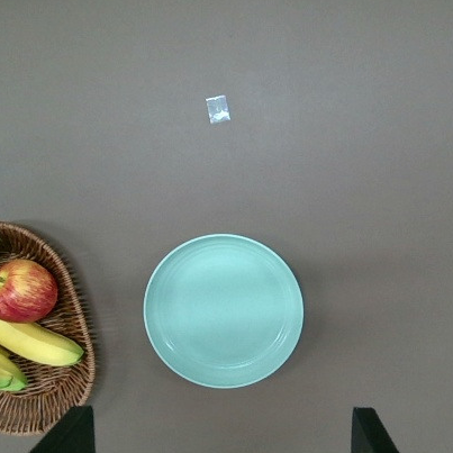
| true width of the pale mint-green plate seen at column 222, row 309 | 0.20 m |
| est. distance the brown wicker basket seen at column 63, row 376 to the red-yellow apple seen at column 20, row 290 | 0.15 m |
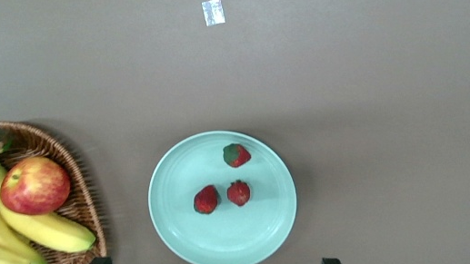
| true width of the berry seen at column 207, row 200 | 0.04 m |
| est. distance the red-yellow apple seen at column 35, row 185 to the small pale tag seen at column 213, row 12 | 0.31 m |
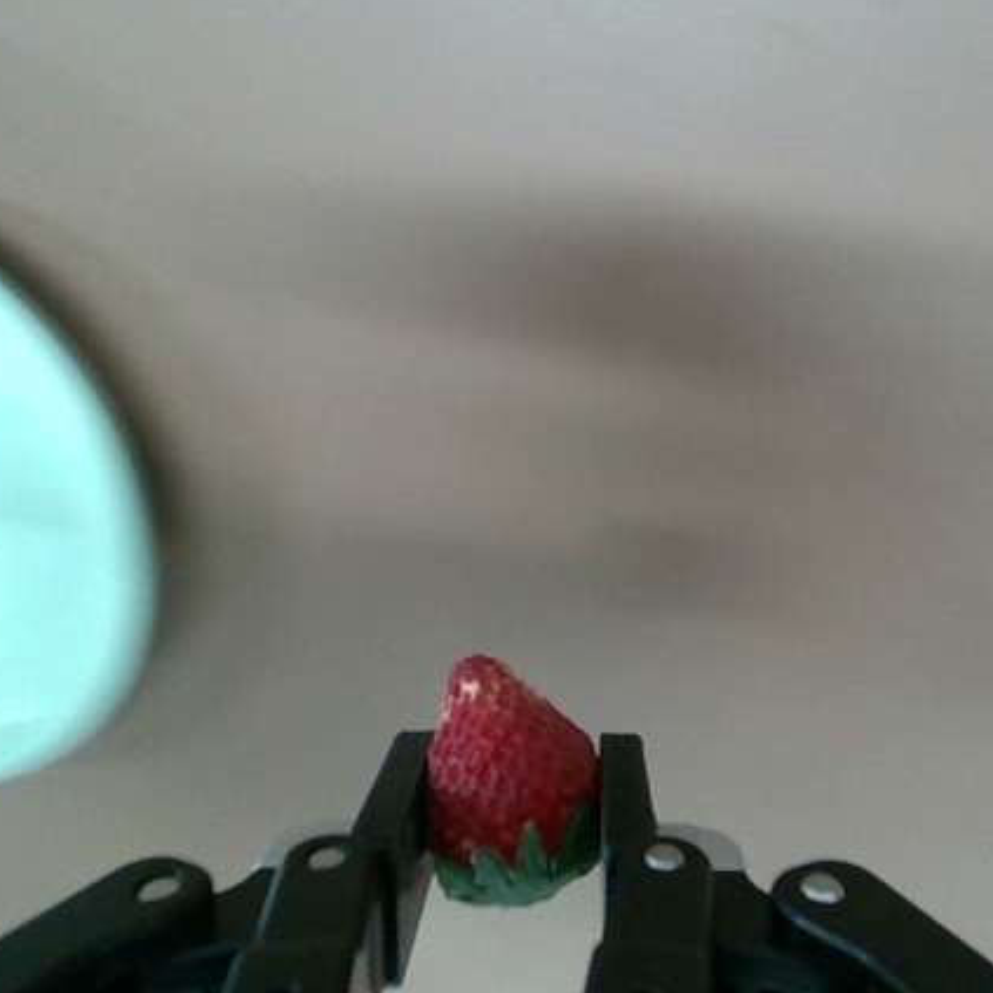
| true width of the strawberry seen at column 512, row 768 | 0.03 m |
